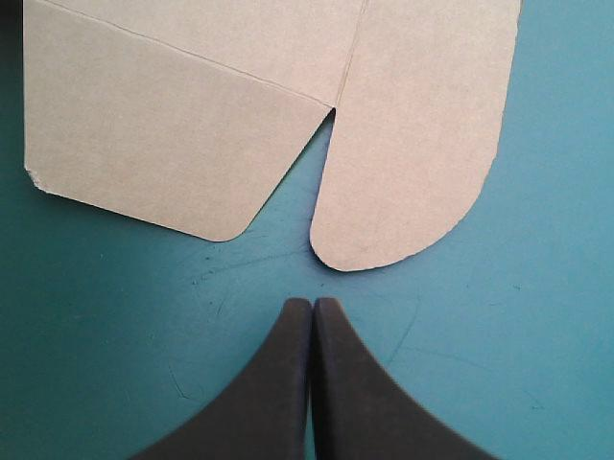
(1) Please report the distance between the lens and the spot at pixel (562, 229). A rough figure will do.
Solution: 28 cm
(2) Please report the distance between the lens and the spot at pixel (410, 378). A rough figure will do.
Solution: 26 cm
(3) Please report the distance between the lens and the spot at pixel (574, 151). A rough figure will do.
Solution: 29 cm
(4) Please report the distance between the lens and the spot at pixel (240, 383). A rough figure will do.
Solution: 8 cm
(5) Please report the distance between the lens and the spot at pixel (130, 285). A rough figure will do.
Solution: 26 cm
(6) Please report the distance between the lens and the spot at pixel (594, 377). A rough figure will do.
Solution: 26 cm
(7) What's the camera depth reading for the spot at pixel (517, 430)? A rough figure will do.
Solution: 26 cm
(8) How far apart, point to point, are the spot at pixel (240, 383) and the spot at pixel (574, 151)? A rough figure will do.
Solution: 28 cm
